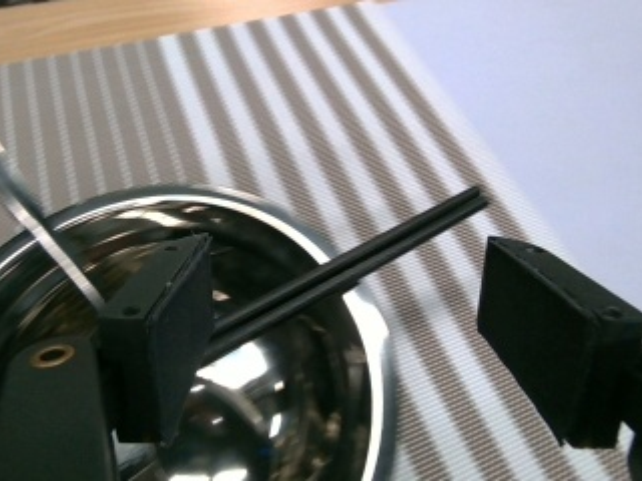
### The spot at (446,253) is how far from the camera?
20.8 centimeters

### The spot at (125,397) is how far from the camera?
6.9 centimeters

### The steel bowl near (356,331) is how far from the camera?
13.3 centimeters

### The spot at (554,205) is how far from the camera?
22.9 centimeters

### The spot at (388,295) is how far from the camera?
19.5 centimeters

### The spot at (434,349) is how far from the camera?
18.4 centimeters

